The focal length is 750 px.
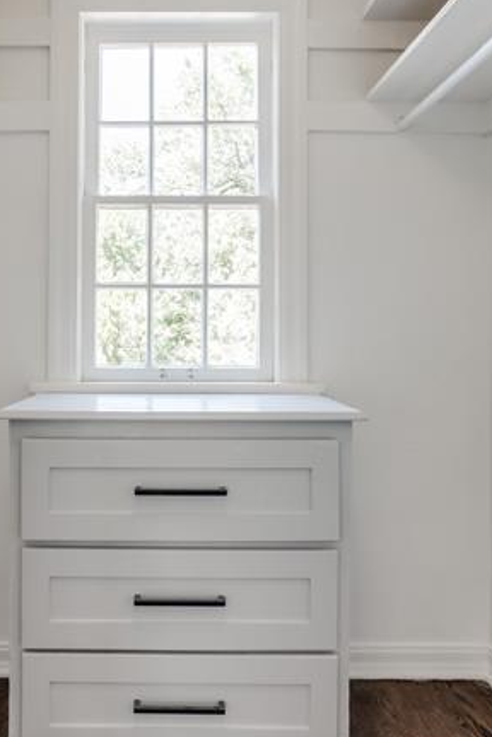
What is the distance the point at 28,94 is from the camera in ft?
8.28

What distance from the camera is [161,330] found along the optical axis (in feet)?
8.82

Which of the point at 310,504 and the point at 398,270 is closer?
the point at 310,504

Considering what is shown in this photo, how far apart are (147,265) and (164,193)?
27cm

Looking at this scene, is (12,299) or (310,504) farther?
(12,299)

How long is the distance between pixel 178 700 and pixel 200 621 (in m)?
0.21

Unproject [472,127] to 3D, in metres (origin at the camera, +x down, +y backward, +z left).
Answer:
(-0.85, -2.60, -0.79)

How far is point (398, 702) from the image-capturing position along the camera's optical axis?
2.51 meters

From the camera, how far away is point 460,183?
263 cm

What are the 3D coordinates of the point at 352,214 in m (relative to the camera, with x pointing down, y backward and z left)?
(-0.55, -2.62, -0.37)

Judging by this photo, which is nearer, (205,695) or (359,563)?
(205,695)

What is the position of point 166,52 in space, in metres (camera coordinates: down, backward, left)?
(-1.16, -2.66, 0.29)

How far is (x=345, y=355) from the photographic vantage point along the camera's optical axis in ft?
8.66

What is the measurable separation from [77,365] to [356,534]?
44.6 inches

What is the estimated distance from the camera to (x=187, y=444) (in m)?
1.99

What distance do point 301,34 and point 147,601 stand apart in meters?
1.93

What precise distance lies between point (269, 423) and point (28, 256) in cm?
112

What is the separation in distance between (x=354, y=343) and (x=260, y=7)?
123 cm

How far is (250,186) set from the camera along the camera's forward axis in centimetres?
270

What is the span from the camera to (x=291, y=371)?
262 cm

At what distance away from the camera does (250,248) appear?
8.88 ft
